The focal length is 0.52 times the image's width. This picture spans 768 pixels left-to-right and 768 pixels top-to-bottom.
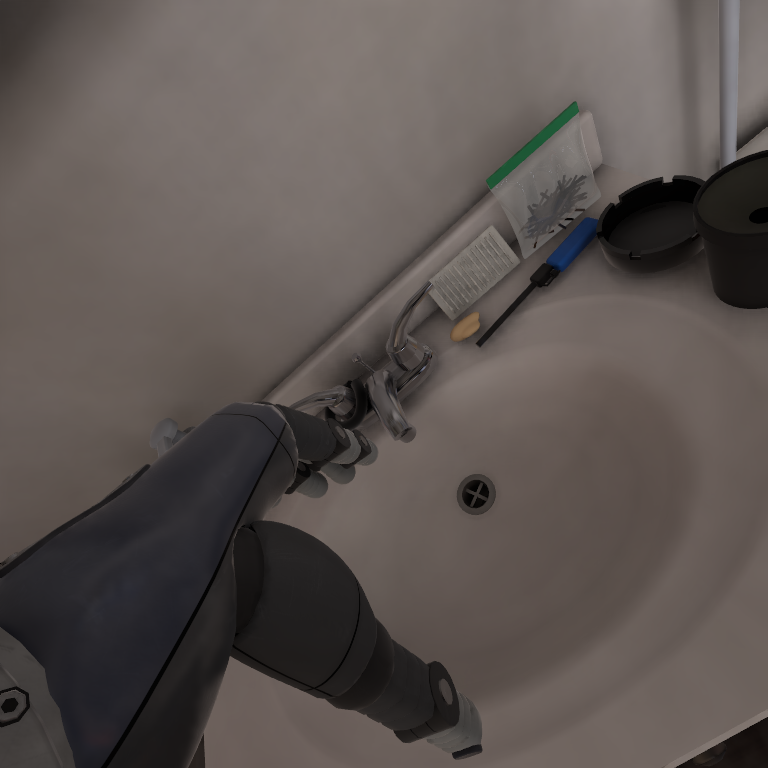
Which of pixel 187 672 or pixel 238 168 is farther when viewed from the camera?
pixel 238 168

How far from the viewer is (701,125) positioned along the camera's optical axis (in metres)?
0.58

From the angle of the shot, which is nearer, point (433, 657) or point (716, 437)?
point (716, 437)

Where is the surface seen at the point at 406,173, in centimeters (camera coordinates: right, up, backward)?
(2.6, 24.0, -47.5)

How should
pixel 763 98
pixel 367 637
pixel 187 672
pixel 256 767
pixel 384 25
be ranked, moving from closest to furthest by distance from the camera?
pixel 187 672 → pixel 367 637 → pixel 384 25 → pixel 256 767 → pixel 763 98

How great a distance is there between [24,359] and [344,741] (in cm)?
50.8

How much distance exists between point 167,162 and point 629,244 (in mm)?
478

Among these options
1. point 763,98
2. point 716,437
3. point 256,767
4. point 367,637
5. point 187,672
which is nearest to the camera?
point 187,672

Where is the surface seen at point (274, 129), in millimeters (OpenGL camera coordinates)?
(-106, 246, -403)

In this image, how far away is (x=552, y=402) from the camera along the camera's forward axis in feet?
1.64

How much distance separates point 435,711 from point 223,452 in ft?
0.32

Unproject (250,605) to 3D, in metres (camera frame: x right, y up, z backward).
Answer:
(-0.028, -0.046, -0.086)

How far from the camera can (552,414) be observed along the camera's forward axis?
50.2cm

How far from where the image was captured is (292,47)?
1.213 ft

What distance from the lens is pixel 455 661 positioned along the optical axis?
419 millimetres

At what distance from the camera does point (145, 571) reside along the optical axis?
0.227 ft

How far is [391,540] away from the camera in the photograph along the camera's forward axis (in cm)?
55.6

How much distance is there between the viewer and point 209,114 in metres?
0.38

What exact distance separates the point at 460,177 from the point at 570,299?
0.20m

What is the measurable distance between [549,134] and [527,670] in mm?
514

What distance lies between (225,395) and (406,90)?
0.42 metres

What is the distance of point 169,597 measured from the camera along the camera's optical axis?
6.9 centimetres

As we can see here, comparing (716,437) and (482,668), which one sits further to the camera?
(482,668)
